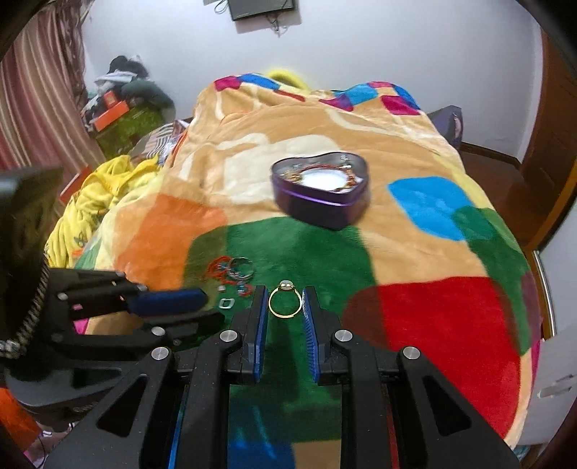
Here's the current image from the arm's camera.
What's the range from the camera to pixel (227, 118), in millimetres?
Approx. 540 millimetres
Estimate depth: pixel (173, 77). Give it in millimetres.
Approx. 1216 millimetres
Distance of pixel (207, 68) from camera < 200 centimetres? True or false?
True
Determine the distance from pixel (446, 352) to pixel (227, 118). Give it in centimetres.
Approx. 64.8 centimetres
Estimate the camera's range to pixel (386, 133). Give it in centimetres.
Approx. 30.2 centimetres
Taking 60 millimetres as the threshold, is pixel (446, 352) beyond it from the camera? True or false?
True
